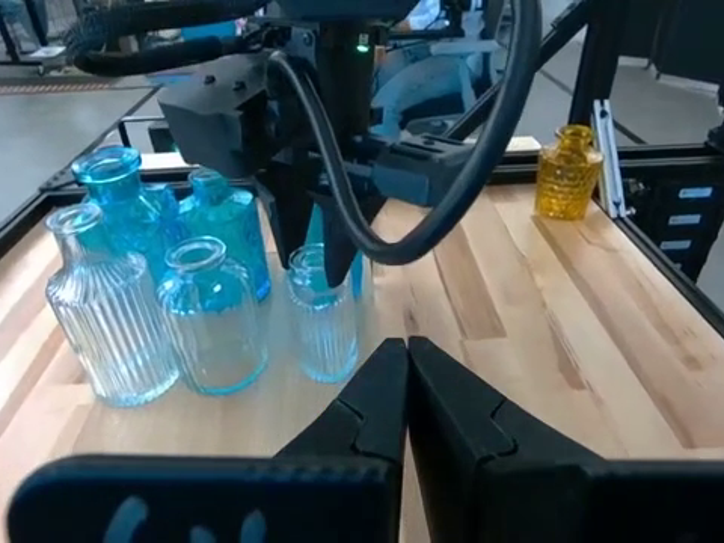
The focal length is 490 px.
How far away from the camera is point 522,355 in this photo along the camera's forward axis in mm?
408

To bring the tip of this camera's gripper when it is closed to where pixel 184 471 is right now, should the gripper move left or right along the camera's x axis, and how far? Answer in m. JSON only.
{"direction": "left", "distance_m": 0.023}

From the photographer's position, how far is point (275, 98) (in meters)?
0.215

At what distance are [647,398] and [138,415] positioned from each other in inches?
14.35

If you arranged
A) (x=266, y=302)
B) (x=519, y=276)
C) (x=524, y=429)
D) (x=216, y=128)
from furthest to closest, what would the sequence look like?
(x=519, y=276) → (x=266, y=302) → (x=216, y=128) → (x=524, y=429)

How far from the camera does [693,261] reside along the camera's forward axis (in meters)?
0.749

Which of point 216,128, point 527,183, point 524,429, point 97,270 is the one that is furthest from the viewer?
point 527,183

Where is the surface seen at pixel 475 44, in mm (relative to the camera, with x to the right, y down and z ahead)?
(394, -784, 1683)

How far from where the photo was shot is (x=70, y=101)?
414.0 centimetres

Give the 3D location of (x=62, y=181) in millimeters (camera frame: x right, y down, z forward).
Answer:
(-422, -127, 688)

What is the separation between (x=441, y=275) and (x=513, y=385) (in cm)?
15.8

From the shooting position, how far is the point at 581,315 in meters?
0.446

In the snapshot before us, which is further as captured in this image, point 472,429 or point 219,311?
point 219,311

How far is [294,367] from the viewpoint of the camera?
13.65 inches

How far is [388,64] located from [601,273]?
55.26 inches

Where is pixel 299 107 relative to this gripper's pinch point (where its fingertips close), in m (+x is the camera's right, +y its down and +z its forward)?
(-0.040, -0.097, 0.121)

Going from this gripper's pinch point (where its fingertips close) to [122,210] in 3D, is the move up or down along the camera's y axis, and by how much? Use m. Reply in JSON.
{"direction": "up", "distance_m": 0.063}

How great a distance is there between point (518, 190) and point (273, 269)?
375 millimetres

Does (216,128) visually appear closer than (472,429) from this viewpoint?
No

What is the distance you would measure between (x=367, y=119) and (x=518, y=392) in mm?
240

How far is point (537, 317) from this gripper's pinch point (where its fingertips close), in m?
0.370

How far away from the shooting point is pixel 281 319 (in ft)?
1.291

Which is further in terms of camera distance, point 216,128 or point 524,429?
point 216,128

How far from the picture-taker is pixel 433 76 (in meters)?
1.727

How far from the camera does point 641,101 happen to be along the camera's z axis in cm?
372.9

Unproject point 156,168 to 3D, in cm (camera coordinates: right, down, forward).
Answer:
(-30.2, -15.2, 71.8)

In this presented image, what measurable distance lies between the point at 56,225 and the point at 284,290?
0.191m
